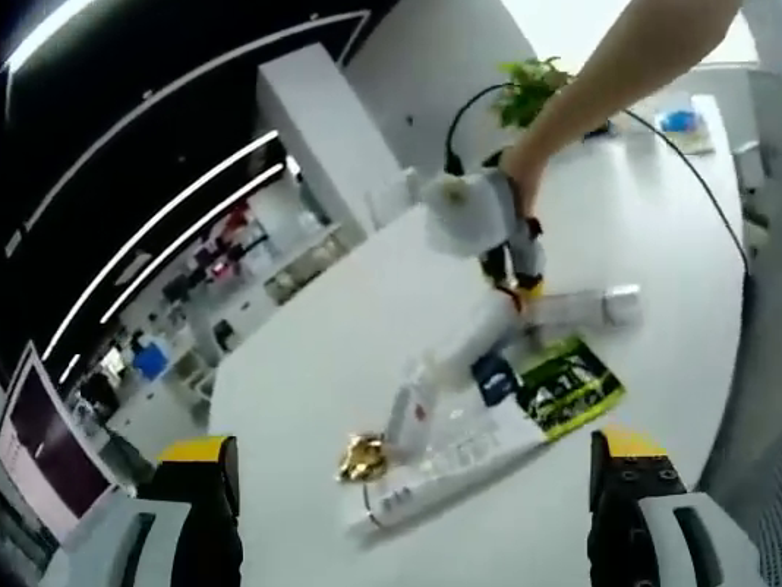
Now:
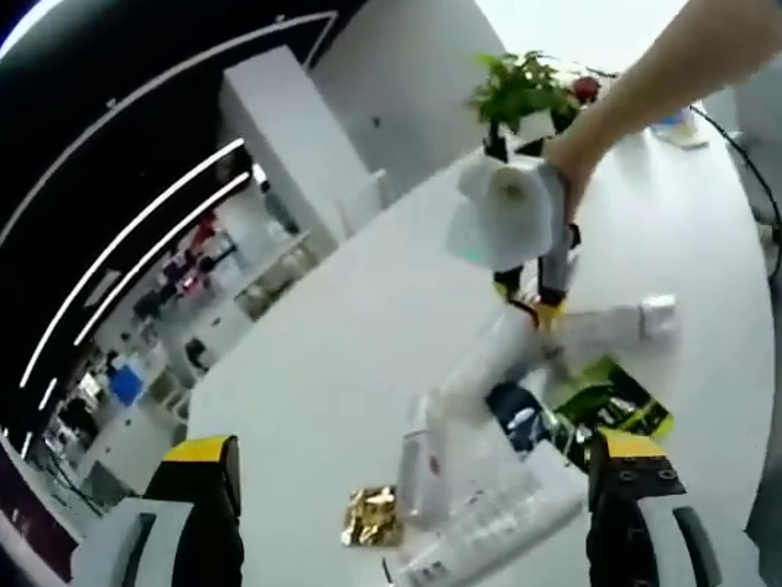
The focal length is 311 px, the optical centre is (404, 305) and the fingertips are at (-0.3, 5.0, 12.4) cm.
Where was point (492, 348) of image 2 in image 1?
[478, 324]
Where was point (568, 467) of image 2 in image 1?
[527, 419]
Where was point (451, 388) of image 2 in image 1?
[443, 357]
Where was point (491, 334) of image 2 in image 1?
[479, 314]
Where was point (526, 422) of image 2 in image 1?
[498, 384]
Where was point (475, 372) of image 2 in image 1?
[464, 345]
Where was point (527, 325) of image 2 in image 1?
[510, 307]
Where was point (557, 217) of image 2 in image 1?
[508, 214]
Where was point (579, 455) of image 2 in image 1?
[536, 411]
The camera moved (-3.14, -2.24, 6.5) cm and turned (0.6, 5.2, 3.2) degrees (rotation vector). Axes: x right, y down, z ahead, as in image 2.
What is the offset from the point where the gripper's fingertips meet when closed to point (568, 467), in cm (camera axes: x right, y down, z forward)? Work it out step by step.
In image 1: (527, 419)
Lens distortion: too large to triangulate
Estimated depth ≈ 17.6 cm
Right of the camera ≈ 11.7 cm
Down from the camera ≈ 11.5 cm
Offset = (right, down, depth) - fingertips = (11.7, 11.5, 17.6) - (-0.3, 5.0, 12.4) = (12.0, 6.5, 5.2) cm
If I closed now, would that point be between the fingertips? no
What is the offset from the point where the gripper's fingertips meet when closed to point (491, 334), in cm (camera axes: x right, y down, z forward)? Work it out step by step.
In image 1: (479, 314)
Lens distortion: small
With the camera's turn undone = (479, 314) rotated by (-0.6, -5.2, -3.2) degrees = (450, 314)
Disparity in x = 450 - 491 = -41 px
Pixels from centre = 450 - 404 = 46 px
Depth = (focal length × move right - pixels from centre × move ahead) / disparity = (311 × (-3.14) - 46 × 6.5) / (-41) = (-976.54 - 299) / (-41) = -1275.54 / (-41) = 31.1 cm
Right of the camera ≈ 9.0 cm
Down from the camera ≈ 3.0 cm
Offset = (right, down, depth) - fingertips = (9.0, 3.0, 31.1) - (-0.3, 5.0, 12.4) = (9.3, -2.0, 18.7) cm
If I closed now, would that point be between the fingertips? no
